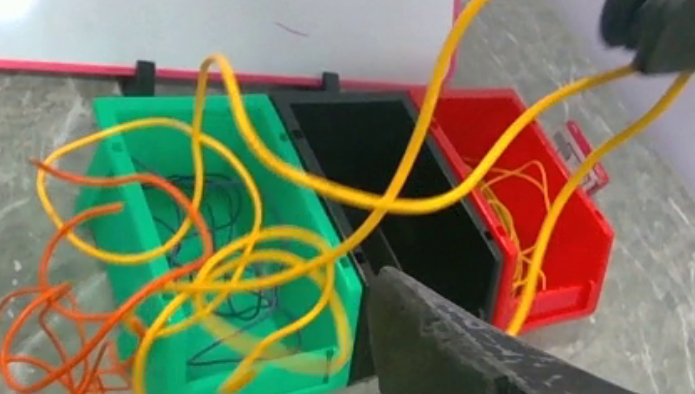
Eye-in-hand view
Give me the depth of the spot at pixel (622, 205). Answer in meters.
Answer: 0.753 m.
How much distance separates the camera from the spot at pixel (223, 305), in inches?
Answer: 17.5 in.
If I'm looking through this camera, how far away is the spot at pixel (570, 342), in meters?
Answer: 0.599 m.
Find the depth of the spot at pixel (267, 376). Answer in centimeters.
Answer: 38.8 cm.
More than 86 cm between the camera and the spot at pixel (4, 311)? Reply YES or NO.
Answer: NO.
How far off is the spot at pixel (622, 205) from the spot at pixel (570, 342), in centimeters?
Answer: 20.6 cm.
